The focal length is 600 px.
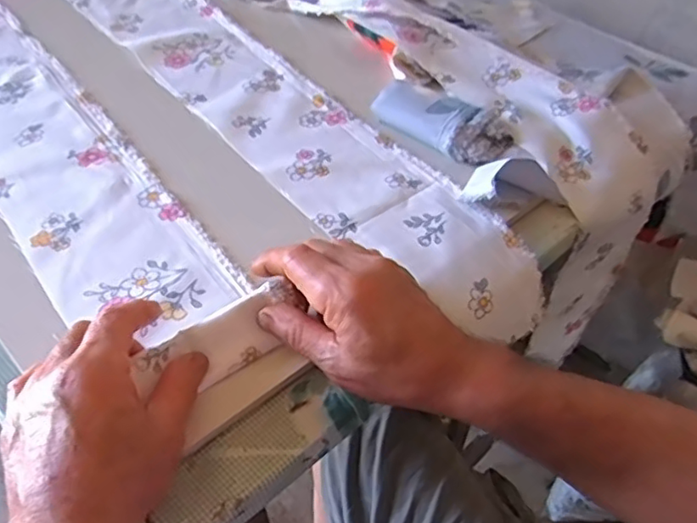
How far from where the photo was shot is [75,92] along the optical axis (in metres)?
0.576

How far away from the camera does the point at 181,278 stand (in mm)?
422

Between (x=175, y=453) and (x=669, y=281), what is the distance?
692 millimetres

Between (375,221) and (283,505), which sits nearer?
(375,221)

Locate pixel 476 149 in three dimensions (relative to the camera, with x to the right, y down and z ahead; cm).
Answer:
(10.6, -9.0, 50.4)

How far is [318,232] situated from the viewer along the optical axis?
0.457 metres

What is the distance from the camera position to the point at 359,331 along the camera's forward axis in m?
0.324

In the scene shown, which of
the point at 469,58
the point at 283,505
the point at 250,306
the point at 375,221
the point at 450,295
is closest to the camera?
the point at 250,306

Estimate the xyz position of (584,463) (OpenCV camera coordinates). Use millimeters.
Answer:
(134, 114, 325)

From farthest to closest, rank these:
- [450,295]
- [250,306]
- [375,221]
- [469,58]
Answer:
[469,58] → [375,221] → [450,295] → [250,306]

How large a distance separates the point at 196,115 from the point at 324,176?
0.460ft

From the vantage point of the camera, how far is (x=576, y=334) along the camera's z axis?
685 millimetres

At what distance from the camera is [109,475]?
0.267 m

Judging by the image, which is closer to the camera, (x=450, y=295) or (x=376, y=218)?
(x=450, y=295)

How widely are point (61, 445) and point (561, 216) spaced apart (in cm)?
38.6

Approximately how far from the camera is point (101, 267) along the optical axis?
432mm

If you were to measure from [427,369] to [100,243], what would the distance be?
0.265 meters

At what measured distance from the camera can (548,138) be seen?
523 millimetres

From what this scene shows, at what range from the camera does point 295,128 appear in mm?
547

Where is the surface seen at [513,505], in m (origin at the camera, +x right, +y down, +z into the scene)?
(0.157, 0.232, 0.542)

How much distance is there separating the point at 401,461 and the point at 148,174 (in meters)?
0.326

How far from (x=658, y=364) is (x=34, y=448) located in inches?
29.58

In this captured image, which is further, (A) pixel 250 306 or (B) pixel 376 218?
(B) pixel 376 218
